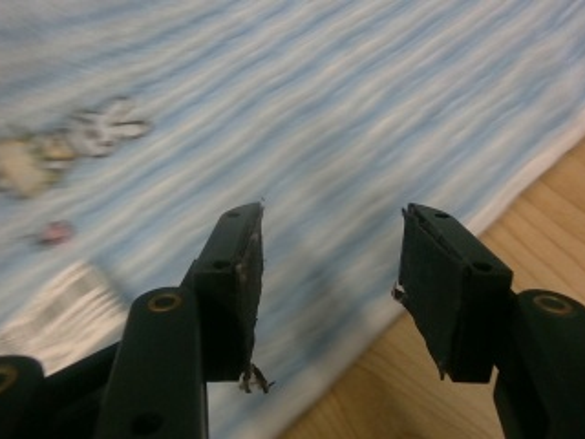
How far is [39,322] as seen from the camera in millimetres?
138

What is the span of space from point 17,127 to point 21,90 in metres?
0.020

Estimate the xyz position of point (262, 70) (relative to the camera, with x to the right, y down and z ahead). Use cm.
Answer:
(-1.4, -6.8, 18.2)

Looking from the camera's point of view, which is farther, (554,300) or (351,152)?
(351,152)

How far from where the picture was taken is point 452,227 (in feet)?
0.284

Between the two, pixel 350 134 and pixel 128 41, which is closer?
pixel 350 134

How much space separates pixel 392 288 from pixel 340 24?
0.428 ft

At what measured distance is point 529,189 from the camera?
158 millimetres

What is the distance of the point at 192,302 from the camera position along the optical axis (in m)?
0.070

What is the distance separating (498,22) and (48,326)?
0.236 metres

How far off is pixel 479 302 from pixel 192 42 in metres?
0.173

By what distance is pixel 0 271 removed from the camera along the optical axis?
0.475 feet

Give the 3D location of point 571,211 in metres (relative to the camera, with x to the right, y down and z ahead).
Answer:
(0.109, -0.003, 0.154)

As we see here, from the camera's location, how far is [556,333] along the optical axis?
61mm

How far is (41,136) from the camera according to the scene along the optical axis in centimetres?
16.8

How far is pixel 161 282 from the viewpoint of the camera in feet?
0.469

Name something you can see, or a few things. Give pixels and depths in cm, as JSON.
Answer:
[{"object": "striped cloth", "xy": [346, 110], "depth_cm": 17.3}]

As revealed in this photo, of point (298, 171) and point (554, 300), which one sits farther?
point (298, 171)
